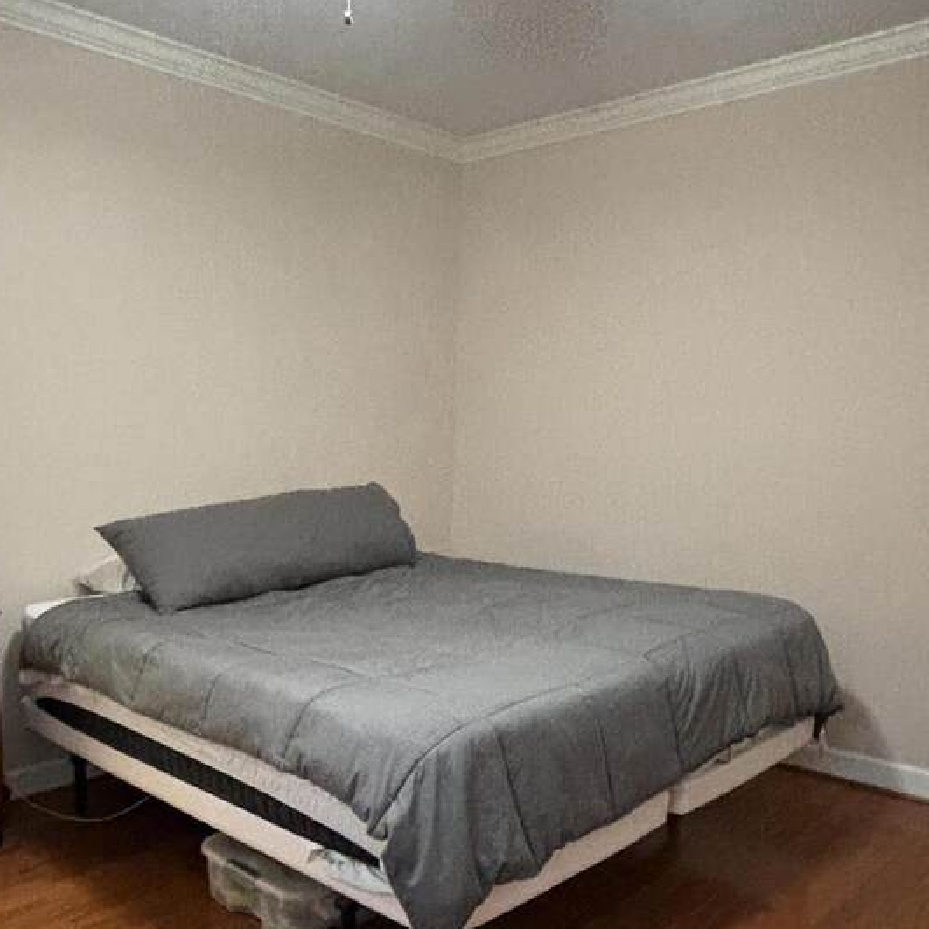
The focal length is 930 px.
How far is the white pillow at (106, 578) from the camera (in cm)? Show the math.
Endpoints: (73, 583), (136, 583)
Actual size ≈ 21.9 cm
Size in the image = 136 - 73 = 63 px
Depth = focal length × actual size / size in the image = 930 × 21.9 / 63 = 323.3 cm
